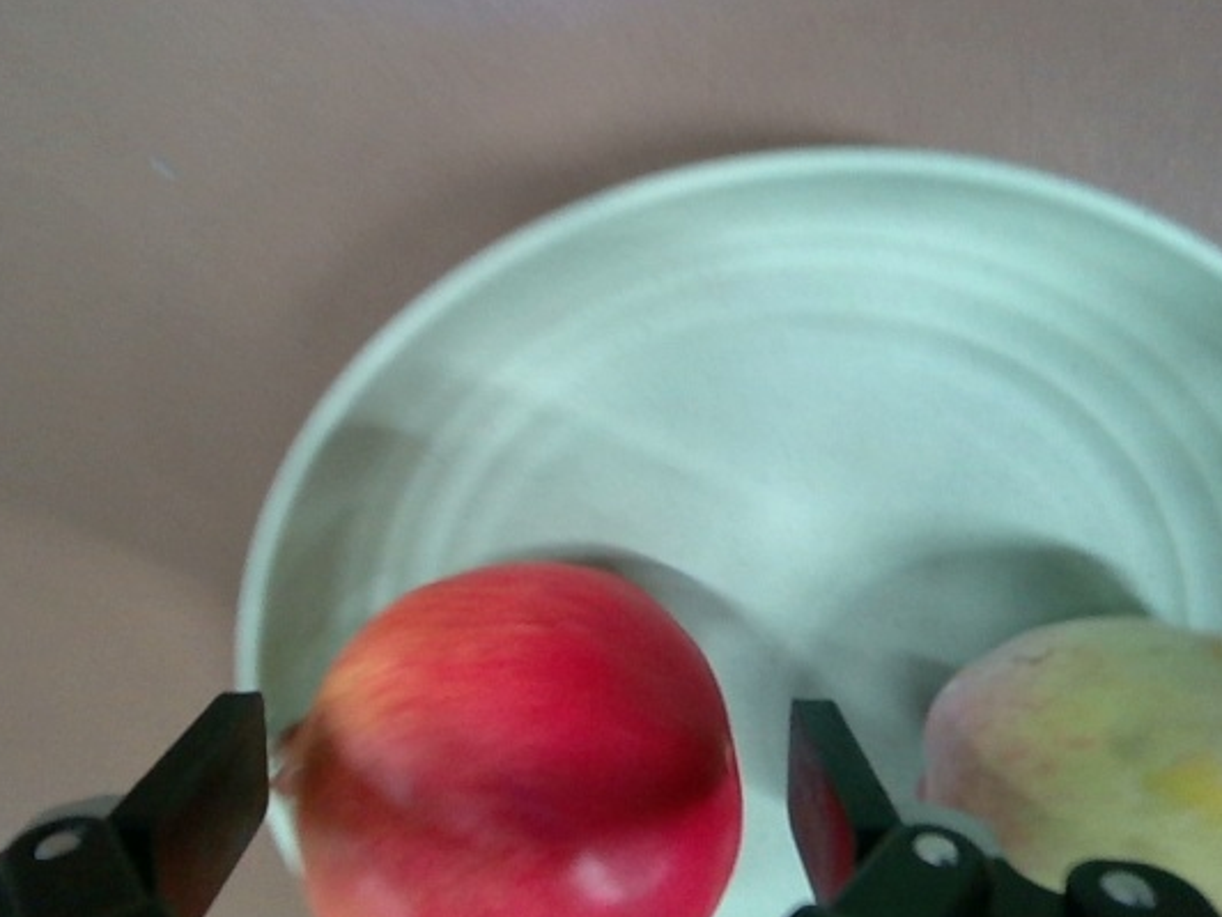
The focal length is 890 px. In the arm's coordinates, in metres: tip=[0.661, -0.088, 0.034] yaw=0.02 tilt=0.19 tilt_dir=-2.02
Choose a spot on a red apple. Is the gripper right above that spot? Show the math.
Red apple: pixel (520, 759)
Going straight down, the gripper lands at: (535, 718)
Offset right in the image ≈ 0.001 m
Offset up in the image ≈ 0.010 m, ignoring height (the point only appears below the landing spot because of the viewpoint)
Image right, in the arm's axes = (cos(yaw), sin(yaw)) = (cos(0.02), sin(0.02)) = (1.000, 0.020)
Image up, in the arm's axes = (-sin(yaw), cos(yaw)) = (-0.020, 1.000)
Move = offset right * image right + offset up * image up = 0.001 * (1.000, 0.020) + 0.010 * (-0.020, 1.000) = (0.001, 0.010) m
Target = tip + move = (0.661, -0.088) + (0.001, 0.010) = (0.662, -0.078) m
Length of the move = sqrt(0.001^2 + 0.010^2) = 0.010 m
Lined up (within 0.02 m)? 0.010 < 0.02, so yes
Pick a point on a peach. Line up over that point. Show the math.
Peach: pixel (1140, 748)
Going straight down, the gripper lands at: (535, 718)
Offset right in the image ≈ 0.100 m
Offset up in the image ≈ 0.008 m, ignoring height (the point only appears below the landing spot because of the viewpoint)
Image right, in the arm's axes = (cos(yaw), sin(yaw)) = (cos(0.02), sin(0.02)) = (1.000, 0.020)
Image up, in the arm's axes = (-sin(yaw), cos(yaw)) = (-0.020, 1.000)
Move = offset right * image right + offset up * image up = 0.100 * (1.000, 0.020) + 0.008 * (-0.020, 1.000) = (0.100, 0.010) m
Target = tip + move = (0.661, -0.088) + (0.100, 0.010) = (0.761, -0.078) m
Length of the move = sqrt(0.100^2 + 0.010^2) = 0.100 m
Lined up already (within 0.02 m)? 0.100 >= 0.02, so no
